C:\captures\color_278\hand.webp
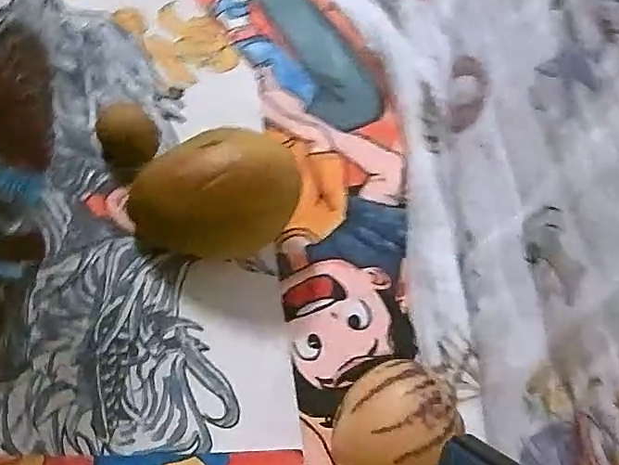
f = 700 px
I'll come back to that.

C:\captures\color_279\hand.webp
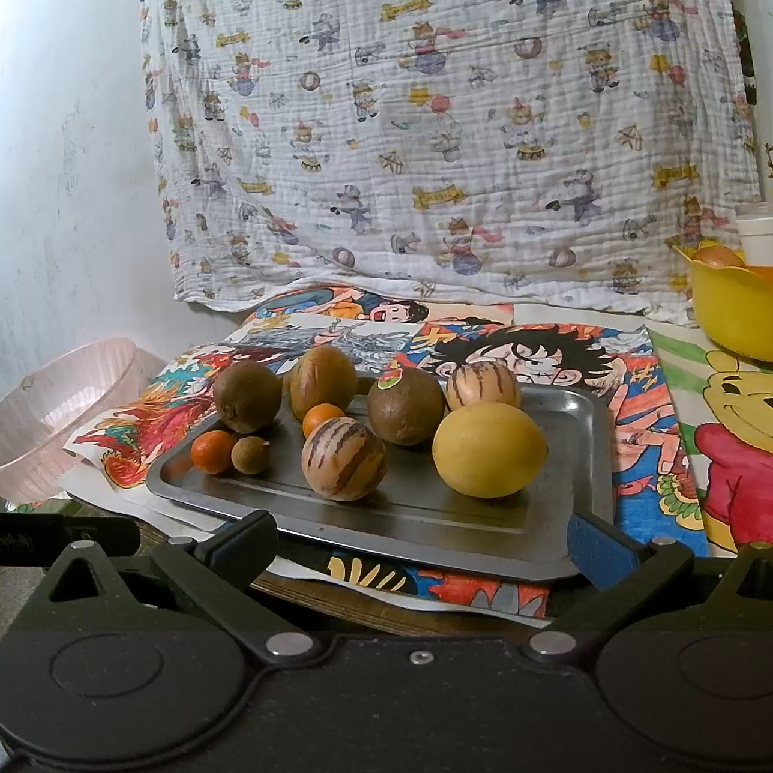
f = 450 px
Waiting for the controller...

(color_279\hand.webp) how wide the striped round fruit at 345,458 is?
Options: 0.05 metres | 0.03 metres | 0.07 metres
0.05 metres

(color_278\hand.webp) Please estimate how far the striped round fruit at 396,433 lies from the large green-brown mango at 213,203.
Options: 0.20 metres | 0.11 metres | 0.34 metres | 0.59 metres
0.11 metres

